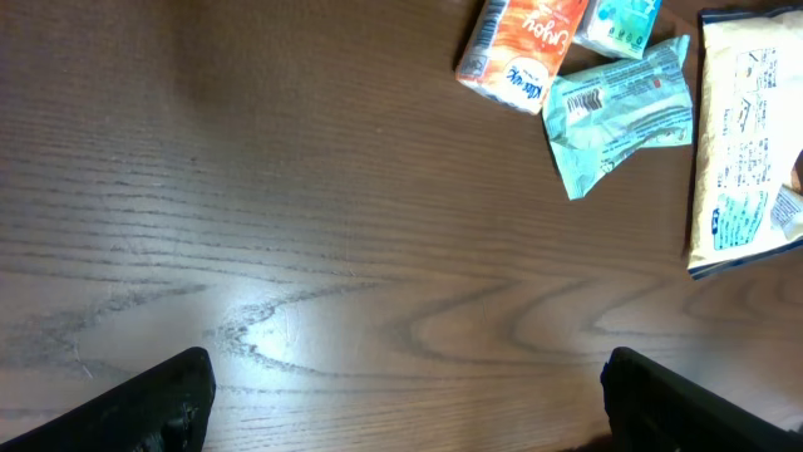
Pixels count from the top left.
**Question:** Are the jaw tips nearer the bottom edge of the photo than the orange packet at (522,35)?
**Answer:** Yes.

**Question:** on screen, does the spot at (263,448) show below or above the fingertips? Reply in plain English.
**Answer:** In the picture, the spot at (263,448) is below the fingertips.

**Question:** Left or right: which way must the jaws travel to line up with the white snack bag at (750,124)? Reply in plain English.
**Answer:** From what I can see, right.

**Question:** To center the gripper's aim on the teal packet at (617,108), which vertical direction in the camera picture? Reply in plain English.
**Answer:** Looks like up.

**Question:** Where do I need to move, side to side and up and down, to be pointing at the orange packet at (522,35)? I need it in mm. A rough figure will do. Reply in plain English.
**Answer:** Just 64 mm right and 69 mm up.

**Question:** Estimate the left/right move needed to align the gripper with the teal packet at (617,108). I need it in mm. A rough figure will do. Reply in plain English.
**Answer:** About 139 mm right, I think.

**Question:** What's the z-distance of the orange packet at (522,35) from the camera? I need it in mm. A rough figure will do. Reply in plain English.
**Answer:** The depth is 219 mm.

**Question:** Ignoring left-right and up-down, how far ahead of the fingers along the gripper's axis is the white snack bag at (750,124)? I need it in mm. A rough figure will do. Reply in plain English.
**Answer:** Estimated 278 mm.

